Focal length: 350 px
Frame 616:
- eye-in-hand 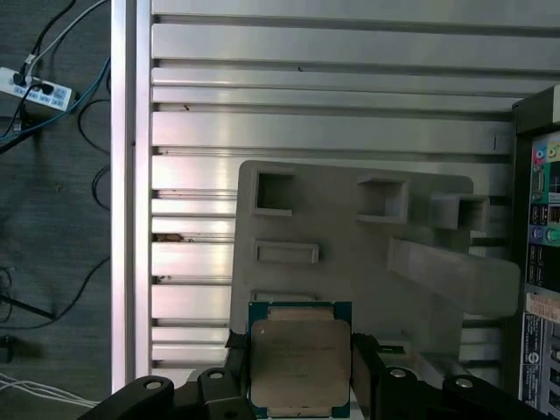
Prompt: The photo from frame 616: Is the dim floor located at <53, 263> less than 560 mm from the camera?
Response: no

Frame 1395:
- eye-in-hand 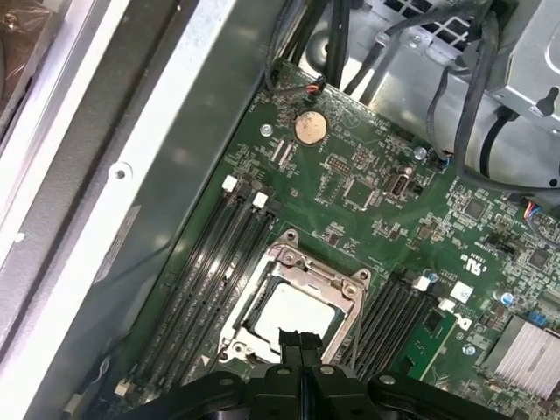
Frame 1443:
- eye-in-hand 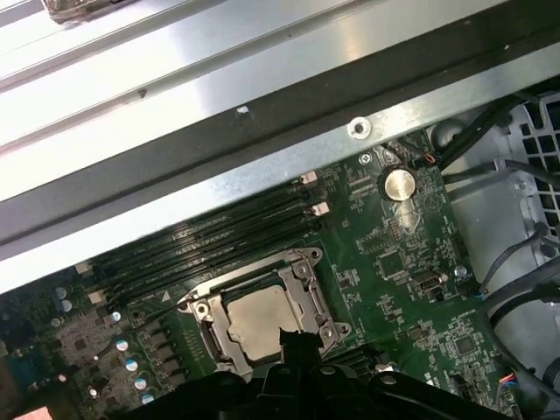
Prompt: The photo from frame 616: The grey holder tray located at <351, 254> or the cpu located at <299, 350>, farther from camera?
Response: grey holder tray

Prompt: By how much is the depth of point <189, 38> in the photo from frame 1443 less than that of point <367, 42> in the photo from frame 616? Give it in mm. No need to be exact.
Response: 77

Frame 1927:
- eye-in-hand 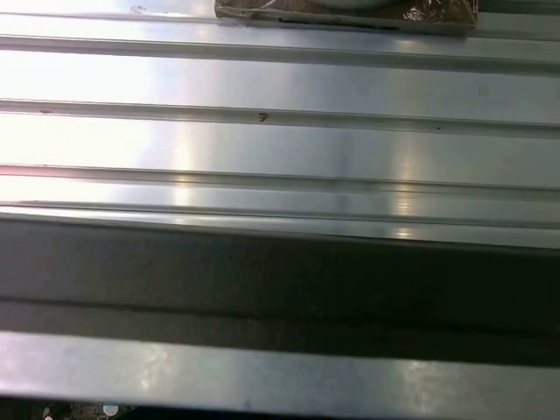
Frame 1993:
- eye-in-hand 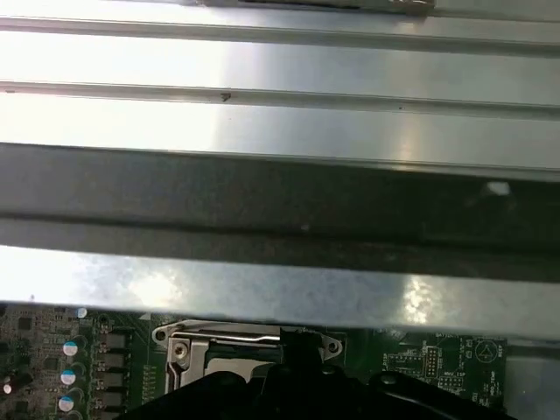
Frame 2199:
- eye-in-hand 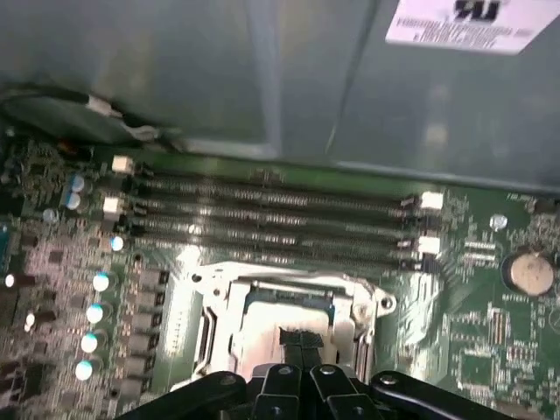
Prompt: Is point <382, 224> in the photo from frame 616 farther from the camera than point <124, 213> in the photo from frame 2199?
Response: yes

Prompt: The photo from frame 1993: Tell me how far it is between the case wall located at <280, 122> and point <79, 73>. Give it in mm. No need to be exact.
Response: 133

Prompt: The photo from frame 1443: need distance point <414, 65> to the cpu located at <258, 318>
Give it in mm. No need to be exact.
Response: 188

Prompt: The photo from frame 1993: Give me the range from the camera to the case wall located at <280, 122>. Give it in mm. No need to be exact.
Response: 227

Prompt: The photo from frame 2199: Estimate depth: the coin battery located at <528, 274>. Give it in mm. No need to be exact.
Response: 164

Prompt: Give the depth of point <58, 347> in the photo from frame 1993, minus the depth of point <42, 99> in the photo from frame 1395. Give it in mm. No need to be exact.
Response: -50

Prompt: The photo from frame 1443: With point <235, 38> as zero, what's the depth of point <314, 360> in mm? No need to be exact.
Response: -111

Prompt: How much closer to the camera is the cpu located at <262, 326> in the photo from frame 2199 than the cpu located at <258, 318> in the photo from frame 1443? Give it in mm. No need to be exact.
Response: 63

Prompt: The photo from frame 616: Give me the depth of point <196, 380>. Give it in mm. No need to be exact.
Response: 113

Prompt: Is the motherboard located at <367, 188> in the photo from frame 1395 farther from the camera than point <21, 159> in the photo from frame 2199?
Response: yes

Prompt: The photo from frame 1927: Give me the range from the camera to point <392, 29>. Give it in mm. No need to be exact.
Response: 221

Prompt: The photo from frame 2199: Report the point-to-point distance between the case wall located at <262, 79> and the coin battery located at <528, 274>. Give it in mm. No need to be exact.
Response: 155

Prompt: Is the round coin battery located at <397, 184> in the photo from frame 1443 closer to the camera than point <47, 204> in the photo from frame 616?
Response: yes

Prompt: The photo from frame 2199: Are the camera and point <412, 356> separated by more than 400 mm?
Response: no

